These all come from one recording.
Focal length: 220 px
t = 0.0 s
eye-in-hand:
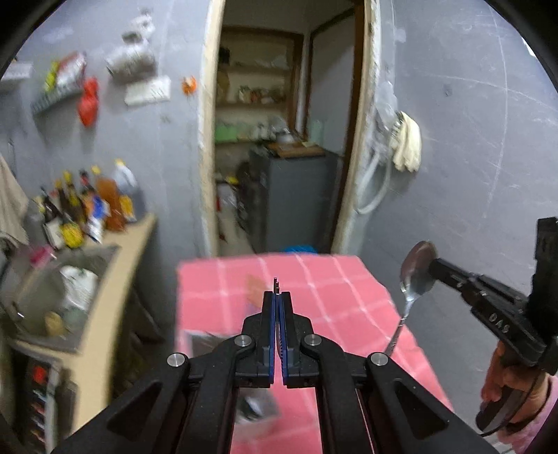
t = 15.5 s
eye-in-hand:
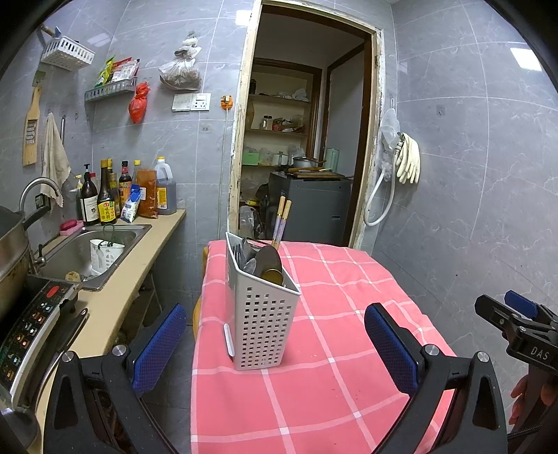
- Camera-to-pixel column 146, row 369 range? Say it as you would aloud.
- six centimetres
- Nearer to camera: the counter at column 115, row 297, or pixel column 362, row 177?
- the counter at column 115, row 297
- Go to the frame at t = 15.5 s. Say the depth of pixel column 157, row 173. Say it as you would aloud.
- seventy-six centimetres
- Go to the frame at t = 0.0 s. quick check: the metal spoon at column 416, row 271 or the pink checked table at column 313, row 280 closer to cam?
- the metal spoon
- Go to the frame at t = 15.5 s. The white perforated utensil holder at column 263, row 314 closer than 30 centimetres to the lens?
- yes
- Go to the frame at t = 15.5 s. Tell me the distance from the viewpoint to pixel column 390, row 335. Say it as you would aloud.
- eight centimetres
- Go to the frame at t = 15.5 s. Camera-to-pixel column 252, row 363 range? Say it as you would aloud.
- twenty-six centimetres
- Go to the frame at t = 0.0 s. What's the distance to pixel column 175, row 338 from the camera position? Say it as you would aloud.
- one hundred ten centimetres
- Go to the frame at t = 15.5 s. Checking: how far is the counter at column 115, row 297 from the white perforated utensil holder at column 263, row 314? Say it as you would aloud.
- thirty-four centimetres
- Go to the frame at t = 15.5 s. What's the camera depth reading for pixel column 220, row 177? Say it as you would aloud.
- ninety-two centimetres
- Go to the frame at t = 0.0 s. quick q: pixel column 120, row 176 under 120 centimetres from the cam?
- yes
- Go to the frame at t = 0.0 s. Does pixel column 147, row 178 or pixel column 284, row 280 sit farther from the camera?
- pixel column 147, row 178
